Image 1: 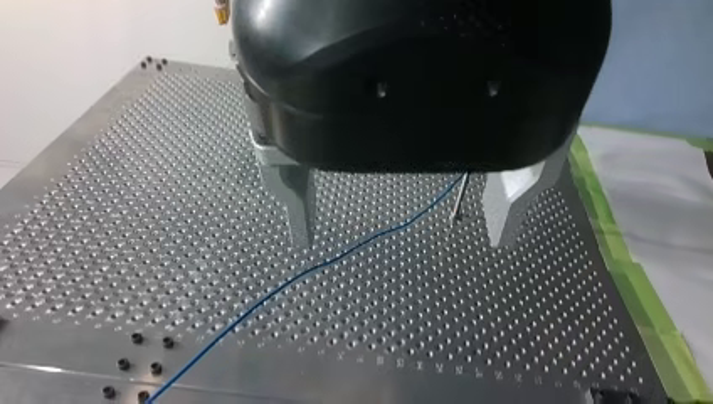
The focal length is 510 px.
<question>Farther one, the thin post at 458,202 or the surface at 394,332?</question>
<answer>The thin post at 458,202 is the more distant one.</answer>
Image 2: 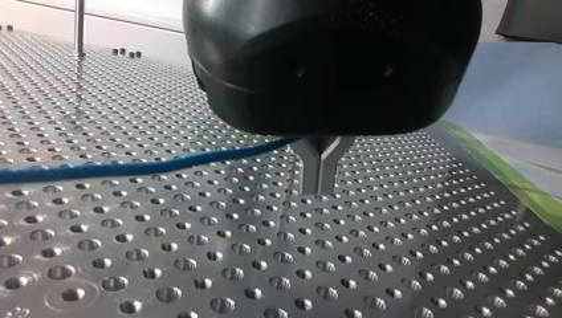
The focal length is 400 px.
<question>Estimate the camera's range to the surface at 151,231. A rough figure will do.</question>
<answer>The surface at 151,231 sits about 19 cm away.</answer>
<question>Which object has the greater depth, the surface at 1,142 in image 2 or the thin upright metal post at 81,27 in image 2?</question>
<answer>The thin upright metal post at 81,27 in image 2, I'd say.</answer>
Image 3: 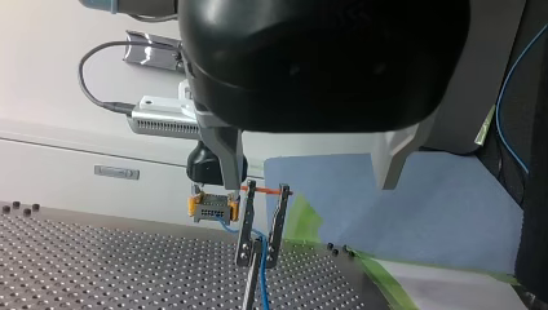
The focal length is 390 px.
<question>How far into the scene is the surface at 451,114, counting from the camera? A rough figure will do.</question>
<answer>Its depth is about 122 cm.</answer>
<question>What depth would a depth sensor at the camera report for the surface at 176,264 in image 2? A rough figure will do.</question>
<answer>17 cm.</answer>
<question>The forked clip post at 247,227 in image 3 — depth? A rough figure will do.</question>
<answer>Roughly 28 cm.</answer>
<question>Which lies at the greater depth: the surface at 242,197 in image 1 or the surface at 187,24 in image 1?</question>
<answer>The surface at 187,24 in image 1 is further away.</answer>
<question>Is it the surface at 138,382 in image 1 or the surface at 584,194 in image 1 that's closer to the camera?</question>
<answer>Closer: the surface at 138,382 in image 1</answer>
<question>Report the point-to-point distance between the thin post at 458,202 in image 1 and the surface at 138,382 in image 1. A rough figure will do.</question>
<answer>Close to 45 cm.</answer>
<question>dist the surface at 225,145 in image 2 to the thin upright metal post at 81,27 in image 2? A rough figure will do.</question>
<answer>approx 40 cm</answer>
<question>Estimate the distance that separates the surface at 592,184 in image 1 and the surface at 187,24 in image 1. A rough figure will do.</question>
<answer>Somewhere around 114 cm.</answer>
